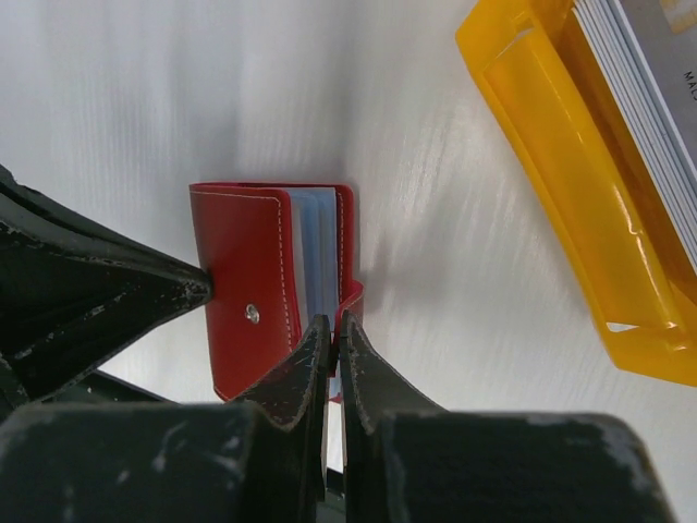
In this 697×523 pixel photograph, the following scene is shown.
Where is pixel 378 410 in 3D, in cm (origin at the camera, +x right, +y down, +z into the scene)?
(0.5, 2.4, 7.2)

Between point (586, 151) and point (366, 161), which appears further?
point (366, 161)

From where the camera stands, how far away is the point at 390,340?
19.6 centimetres

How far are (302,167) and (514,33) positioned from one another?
0.339 ft

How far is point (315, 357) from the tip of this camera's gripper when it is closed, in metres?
0.047

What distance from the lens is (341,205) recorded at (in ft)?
0.584

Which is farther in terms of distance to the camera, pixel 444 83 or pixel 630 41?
pixel 444 83

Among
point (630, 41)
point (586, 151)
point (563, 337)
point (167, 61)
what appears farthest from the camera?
point (167, 61)

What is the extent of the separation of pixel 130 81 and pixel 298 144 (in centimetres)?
9.8

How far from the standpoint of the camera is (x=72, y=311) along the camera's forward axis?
15.5cm

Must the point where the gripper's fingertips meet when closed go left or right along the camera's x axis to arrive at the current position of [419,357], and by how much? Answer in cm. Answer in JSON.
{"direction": "right", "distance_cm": 3.6}

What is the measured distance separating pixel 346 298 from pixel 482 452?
153 mm

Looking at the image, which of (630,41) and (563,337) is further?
(563,337)

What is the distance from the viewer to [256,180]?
0.200 m

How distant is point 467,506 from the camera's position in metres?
0.029

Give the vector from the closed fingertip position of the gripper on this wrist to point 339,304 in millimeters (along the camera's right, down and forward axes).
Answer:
(0, -4, 31)

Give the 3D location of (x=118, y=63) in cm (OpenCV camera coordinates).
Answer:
(-11.5, -10.1, 21.1)

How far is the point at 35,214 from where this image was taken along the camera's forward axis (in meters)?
0.147

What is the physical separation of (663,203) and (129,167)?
23.1 cm

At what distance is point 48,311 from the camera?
0.149 meters

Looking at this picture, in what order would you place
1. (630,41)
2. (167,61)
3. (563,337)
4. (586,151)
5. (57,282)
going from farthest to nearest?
(167,61) > (563,337) > (57,282) > (586,151) > (630,41)

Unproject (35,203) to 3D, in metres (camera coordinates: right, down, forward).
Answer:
(-0.108, -0.021, 0.146)

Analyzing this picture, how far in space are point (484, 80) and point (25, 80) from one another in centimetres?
25.0

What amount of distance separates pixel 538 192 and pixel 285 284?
0.301ft

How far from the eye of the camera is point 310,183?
0.190 m

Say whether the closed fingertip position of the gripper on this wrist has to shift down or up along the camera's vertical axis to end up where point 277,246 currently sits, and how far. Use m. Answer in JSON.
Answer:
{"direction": "up", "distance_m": 0.027}

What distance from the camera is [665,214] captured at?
10.3cm
